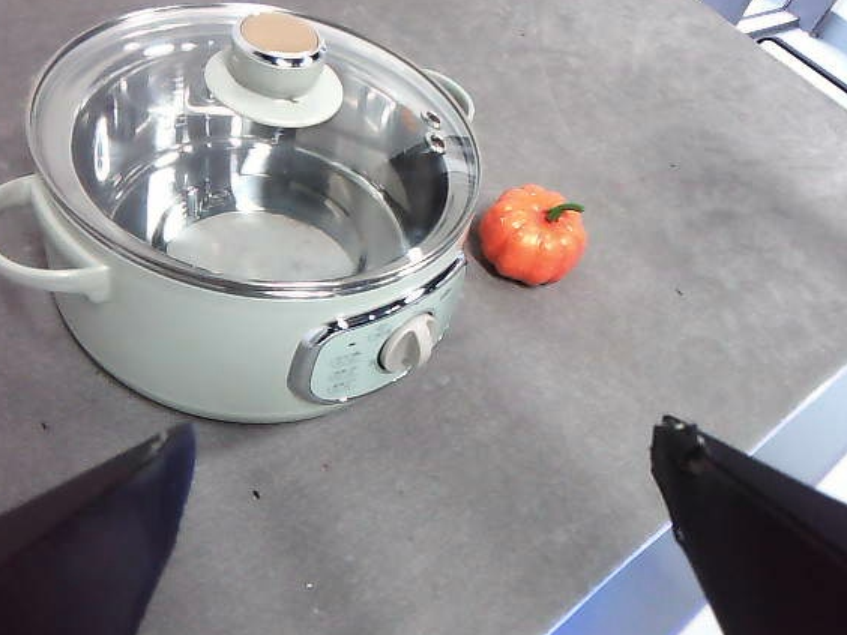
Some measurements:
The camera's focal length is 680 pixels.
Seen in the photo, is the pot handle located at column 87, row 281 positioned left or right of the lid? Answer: left
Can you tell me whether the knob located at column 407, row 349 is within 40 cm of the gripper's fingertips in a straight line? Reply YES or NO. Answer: YES
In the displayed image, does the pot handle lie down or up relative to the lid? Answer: down
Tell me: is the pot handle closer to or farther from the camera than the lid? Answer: closer
